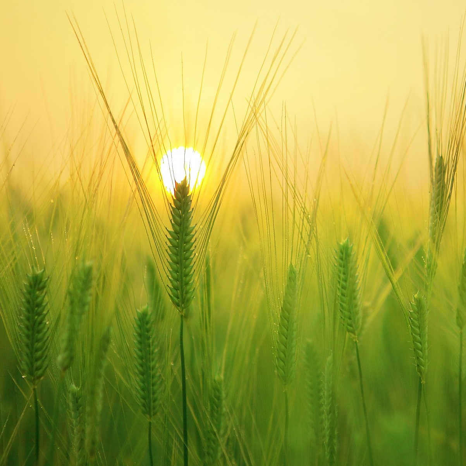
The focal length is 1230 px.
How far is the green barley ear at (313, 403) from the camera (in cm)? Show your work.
Opposite edges: (310, 342), (320, 464)
Physical span ≈ 7.4 cm
Span in pixels = √((320 − 310)² + (464 − 342)²) = 122 px
Distance from the camera = focal length × physical span ÷ span in pixels = 1230 × 7.4 ÷ 122 = 74.6 cm
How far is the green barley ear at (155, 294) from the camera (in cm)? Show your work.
Opposite edges: (148, 258), (159, 322)
Physical span ≈ 4.0 cm
Span in pixels = √((159 − 148)² + (322 − 258)²) = 65 px
Distance from the camera = focal length × physical span ÷ span in pixels = 1230 × 4.0 ÷ 65 = 75.7 cm
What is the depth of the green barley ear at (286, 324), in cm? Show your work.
Opposite edges: (289, 266), (285, 384)
Physical span ≈ 7.0 cm
Span in pixels = √((289 − 285)² + (384 − 266)²) = 118 px
Distance from the camera = focal length × physical span ÷ span in pixels = 1230 × 7.0 ÷ 118 = 73.0 cm
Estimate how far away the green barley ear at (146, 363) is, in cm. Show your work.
Opposite edges: (141, 309), (150, 419)
Physical span ≈ 6.3 cm
Span in pixels = √((150 − 141)² + (419 − 309)²) = 110 px
Distance from the camera = focal length × physical span ÷ span in pixels = 1230 × 6.3 ÷ 110 = 70.4 cm
